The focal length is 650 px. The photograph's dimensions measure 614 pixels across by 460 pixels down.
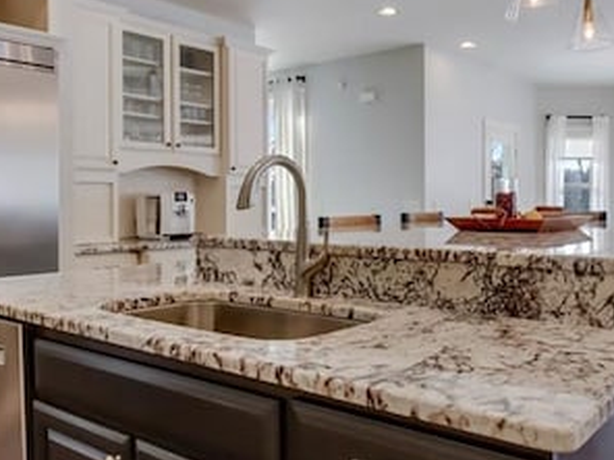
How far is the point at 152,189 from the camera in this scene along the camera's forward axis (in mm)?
4830

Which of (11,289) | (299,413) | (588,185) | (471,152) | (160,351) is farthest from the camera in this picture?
(588,185)

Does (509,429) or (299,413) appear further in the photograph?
(299,413)

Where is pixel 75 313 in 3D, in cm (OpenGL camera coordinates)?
(-54, -20, -159)

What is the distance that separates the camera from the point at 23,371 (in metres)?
1.72

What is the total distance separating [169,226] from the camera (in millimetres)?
4602

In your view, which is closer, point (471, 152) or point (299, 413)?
point (299, 413)

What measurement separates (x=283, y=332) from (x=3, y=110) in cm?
222

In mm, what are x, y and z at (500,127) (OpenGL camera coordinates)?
(2214, 1169, -7104)

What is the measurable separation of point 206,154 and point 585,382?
160 inches

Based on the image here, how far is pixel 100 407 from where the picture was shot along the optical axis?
1.51 m

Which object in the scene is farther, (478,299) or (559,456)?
(478,299)

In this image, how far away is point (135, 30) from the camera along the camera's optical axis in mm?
4277

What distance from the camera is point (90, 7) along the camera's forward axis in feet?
13.3

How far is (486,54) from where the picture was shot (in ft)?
20.5

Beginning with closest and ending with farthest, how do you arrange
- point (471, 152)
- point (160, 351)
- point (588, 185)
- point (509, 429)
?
point (509, 429) → point (160, 351) → point (471, 152) → point (588, 185)

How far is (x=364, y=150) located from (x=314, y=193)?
77 cm

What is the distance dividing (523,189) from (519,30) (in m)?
2.83

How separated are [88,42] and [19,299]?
2615 mm

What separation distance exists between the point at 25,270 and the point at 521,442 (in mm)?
3042

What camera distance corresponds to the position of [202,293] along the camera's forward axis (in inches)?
76.2

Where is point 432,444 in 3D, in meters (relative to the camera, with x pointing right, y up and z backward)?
(0.18, -0.31, -0.92)

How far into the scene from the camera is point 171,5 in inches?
189
